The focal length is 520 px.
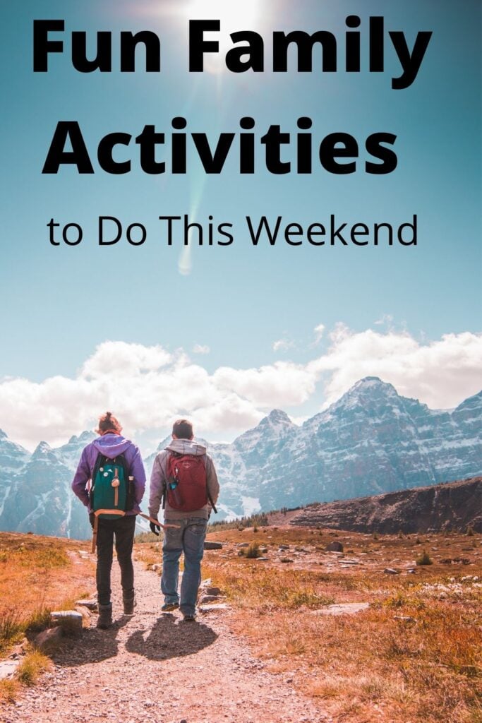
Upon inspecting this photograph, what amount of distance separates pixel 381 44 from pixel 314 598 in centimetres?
1355

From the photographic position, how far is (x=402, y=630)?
341 inches

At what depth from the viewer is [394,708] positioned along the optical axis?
5.23m

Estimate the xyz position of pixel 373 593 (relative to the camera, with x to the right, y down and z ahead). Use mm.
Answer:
(4031, 7043, 15883)

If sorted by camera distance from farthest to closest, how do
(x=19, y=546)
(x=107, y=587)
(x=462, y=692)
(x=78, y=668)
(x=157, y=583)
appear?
(x=19, y=546) > (x=157, y=583) > (x=107, y=587) > (x=78, y=668) > (x=462, y=692)

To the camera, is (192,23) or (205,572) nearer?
(192,23)

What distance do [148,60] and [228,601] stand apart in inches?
517

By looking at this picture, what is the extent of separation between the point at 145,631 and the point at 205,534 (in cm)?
232

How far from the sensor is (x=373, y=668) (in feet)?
21.8

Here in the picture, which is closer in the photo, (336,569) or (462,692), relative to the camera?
(462,692)

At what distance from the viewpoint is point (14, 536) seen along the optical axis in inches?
1937

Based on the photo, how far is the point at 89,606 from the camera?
11.6 meters

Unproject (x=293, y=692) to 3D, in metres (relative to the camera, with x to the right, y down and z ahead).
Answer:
(0.61, 3.86, 6.11)

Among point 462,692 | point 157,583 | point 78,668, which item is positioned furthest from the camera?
point 157,583

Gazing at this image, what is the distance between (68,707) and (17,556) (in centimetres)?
2167

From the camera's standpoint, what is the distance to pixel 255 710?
5570 mm

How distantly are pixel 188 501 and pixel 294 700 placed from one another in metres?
5.22

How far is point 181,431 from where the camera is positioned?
446 inches

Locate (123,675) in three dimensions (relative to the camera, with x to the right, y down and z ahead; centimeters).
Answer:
(-156, 417, 696)

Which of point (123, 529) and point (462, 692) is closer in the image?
point (462, 692)

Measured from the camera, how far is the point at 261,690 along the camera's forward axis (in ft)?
20.4

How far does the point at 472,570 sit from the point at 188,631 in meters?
21.7

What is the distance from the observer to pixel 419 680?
5977mm
